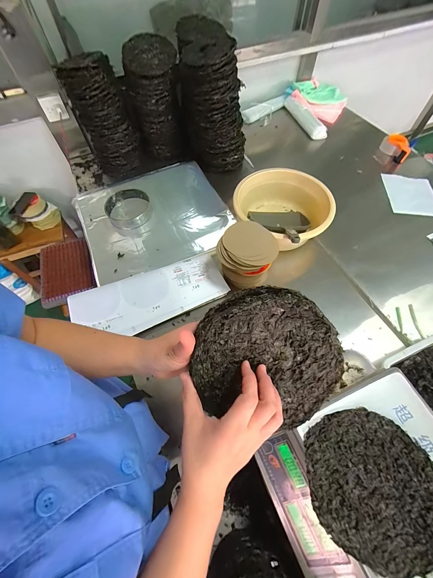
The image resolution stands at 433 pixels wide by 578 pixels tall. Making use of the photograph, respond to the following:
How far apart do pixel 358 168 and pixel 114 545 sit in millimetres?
1477

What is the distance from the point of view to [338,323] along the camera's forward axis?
30.67 inches

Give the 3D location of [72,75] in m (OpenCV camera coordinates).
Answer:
(-0.552, -0.816, 0.924)

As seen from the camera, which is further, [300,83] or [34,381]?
[300,83]

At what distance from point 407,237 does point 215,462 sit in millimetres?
1114

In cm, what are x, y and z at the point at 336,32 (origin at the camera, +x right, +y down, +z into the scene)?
(64.9, -138.1, 130.2)

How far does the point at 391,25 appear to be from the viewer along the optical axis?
4.842ft

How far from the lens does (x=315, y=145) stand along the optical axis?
137.7cm

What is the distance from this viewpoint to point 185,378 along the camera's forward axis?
0.302m

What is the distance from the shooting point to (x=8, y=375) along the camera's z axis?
213 millimetres

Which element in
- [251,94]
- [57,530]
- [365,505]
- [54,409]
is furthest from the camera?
[251,94]

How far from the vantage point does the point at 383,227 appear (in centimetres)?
100.0

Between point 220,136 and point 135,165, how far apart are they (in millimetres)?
447

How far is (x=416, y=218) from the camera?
39.63 inches

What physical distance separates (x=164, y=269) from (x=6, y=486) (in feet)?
2.270

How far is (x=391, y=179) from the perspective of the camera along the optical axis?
3.650ft

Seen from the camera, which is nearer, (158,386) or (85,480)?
(85,480)

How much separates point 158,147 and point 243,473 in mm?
1306

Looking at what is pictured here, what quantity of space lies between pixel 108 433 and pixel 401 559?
0.421 m

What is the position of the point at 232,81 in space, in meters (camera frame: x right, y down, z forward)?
(0.060, -0.764, 0.890)

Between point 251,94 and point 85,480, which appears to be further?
point 251,94

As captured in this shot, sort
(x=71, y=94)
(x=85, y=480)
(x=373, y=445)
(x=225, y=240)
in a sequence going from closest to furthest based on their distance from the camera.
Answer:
(x=85, y=480)
(x=373, y=445)
(x=225, y=240)
(x=71, y=94)

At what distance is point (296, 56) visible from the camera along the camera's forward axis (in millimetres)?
1316
